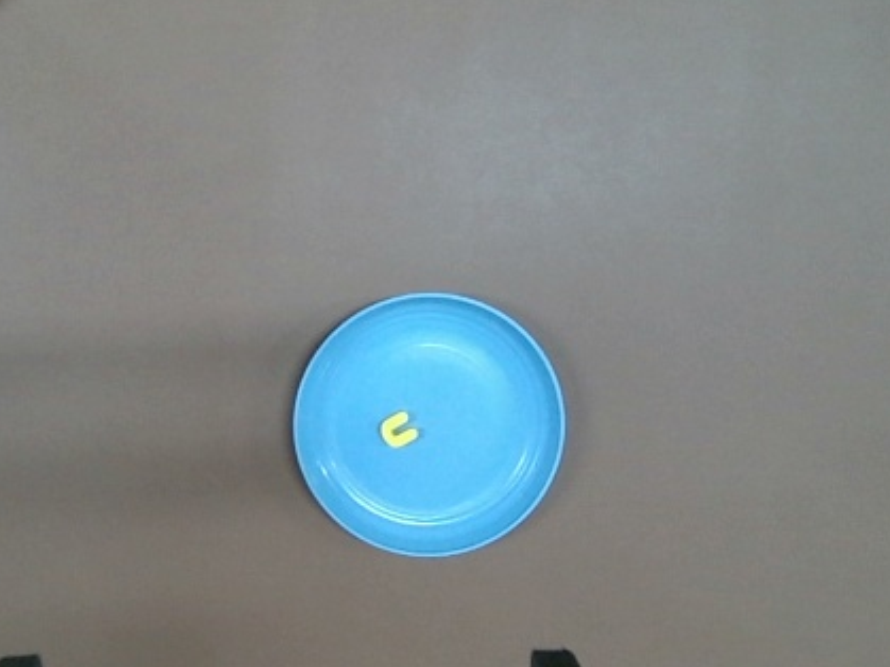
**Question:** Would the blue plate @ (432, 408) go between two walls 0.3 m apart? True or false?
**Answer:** true

